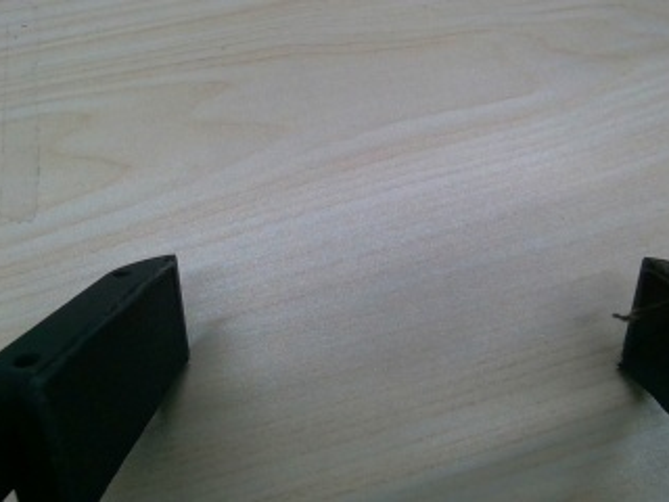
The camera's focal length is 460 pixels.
**The surface at <197, 448> is how far from the camera, in centimeters?**
Roughly 9.5 cm from the viewpoint.

**Between the surface at <168, 373> and the surface at <155, 122>, how much farther out is the latter, in centimeters?**
Around 4.8 cm, I think.

**what depth is the surface at <550, 356> at
(in centimeters)**
Roughly 9.7 cm from the viewpoint.

